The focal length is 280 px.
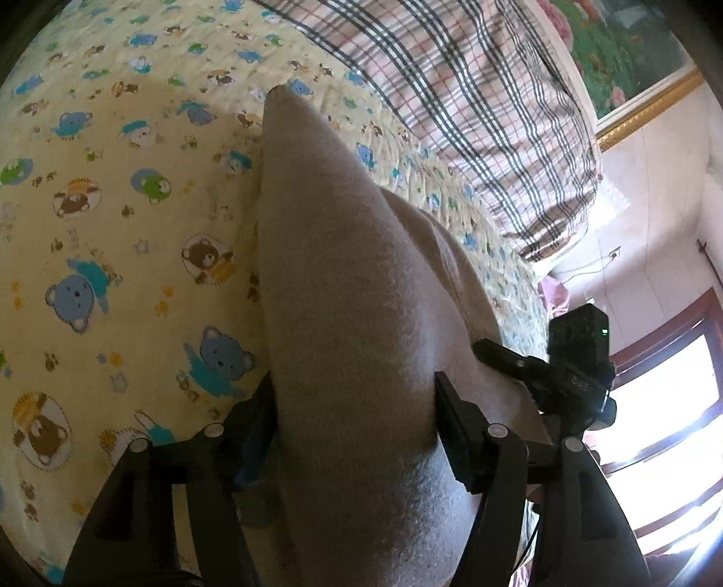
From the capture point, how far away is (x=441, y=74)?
0.33 meters

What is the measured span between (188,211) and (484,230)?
1.587 feet

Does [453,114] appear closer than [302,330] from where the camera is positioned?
No

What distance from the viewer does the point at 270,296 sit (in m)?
0.12

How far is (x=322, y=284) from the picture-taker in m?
0.11

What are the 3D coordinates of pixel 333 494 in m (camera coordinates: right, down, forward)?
(-0.008, 0.067, 0.081)

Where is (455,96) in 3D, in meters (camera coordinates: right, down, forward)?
(0.174, -0.360, 0.364)

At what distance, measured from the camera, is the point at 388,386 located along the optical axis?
0.312 feet

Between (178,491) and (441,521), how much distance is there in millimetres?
106

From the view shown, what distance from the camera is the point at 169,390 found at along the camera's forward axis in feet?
0.31

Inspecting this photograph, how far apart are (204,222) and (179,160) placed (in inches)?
2.15

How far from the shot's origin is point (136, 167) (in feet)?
0.37

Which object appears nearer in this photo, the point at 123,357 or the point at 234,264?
the point at 123,357

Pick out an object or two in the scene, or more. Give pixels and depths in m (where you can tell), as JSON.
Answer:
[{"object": "window", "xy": [669, 429]}, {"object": "beige fleece garment", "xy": [344, 289], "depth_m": 0.107}, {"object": "yellow bear-print bedspread", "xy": [118, 235]}, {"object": "plaid pillow", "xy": [475, 104], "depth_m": 0.377}]

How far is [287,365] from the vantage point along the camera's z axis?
0.10 metres

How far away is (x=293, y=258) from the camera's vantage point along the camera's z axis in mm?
117

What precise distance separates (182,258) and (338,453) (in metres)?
0.12

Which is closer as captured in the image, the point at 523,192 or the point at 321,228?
the point at 321,228
